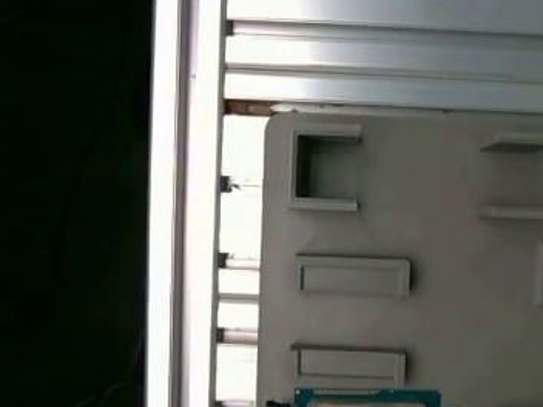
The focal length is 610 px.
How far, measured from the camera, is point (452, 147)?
0.993 feet

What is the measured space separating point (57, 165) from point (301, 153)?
1004 millimetres

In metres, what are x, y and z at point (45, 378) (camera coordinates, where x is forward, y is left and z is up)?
(1.220, 0.436, -0.342)

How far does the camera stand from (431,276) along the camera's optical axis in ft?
0.999

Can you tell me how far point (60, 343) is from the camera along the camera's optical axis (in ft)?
3.984

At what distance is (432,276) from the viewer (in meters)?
0.304

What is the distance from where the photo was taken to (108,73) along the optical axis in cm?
119.1

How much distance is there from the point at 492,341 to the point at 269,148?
15.2 cm

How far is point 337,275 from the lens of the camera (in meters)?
0.301

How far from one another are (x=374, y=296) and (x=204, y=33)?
16.0 centimetres

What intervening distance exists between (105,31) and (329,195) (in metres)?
0.990

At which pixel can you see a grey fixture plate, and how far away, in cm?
(468, 306), 30.2 cm

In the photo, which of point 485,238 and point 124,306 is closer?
point 485,238

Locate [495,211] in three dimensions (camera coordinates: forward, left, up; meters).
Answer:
(0.266, -0.101, -0.004)

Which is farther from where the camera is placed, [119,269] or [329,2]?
[119,269]

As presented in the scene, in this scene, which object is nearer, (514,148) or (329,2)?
(514,148)

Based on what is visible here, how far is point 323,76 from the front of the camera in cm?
31.7

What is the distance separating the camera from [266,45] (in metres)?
0.321
